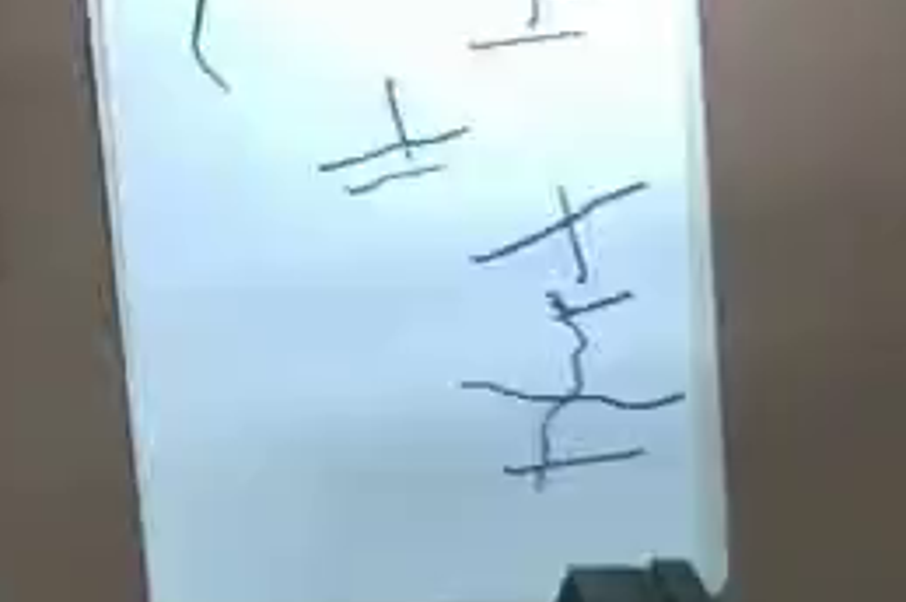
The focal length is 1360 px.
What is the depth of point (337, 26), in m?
0.49
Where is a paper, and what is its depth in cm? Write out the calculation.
Pixel: (407, 173)
Opposite edges: (112, 226), (705, 175)
Span in the image = √((705 − 112)² + (226 − 175)²) = 595 px
True span ≈ 22.0 cm
Distance = focal length × true span ÷ span in the image = 1360 × 22.0 ÷ 595 = 50.3 cm
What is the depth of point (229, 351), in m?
0.51
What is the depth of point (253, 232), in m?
0.51
